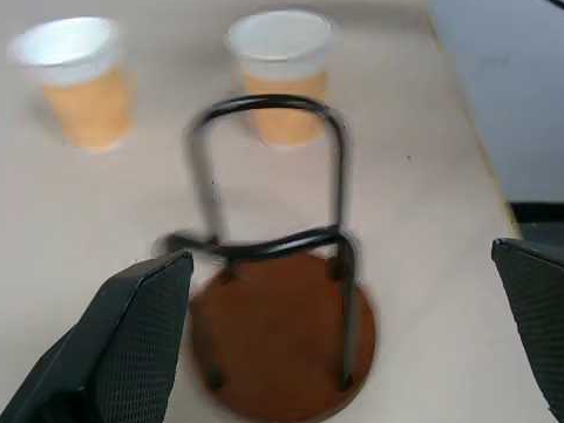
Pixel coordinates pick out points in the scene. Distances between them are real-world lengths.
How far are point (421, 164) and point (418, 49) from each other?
0.17 m

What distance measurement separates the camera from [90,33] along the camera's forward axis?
1.155ft

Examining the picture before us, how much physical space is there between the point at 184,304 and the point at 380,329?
17.8 centimetres

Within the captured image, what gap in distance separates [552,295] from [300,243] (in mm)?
79

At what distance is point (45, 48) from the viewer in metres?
0.34

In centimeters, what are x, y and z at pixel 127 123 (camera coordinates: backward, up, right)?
(-38.0, 7.3, -12.7)

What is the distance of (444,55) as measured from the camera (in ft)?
1.46

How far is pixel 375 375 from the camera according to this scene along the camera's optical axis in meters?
0.24

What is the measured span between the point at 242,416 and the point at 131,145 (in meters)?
0.23

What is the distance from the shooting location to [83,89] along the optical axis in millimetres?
336

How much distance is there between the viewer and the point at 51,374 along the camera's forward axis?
2.41 inches

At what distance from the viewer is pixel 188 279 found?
0.10m

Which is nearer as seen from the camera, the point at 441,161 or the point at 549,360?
the point at 549,360

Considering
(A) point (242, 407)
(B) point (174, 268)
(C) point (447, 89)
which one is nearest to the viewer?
(B) point (174, 268)

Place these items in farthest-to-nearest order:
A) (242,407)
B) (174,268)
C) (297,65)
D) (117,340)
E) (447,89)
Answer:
1. (447,89)
2. (297,65)
3. (242,407)
4. (174,268)
5. (117,340)

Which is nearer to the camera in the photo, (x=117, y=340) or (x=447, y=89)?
(x=117, y=340)

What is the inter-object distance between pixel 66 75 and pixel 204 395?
23.9 cm

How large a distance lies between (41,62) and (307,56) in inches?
7.49

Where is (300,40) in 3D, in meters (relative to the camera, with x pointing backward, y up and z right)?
(-0.337, 0.126, 0.014)

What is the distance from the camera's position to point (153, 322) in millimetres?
80

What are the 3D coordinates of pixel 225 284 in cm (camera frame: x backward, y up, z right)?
(-26.8, -4.2, -3.2)

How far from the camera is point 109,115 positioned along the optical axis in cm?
36.1

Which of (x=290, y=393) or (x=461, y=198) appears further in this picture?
(x=461, y=198)
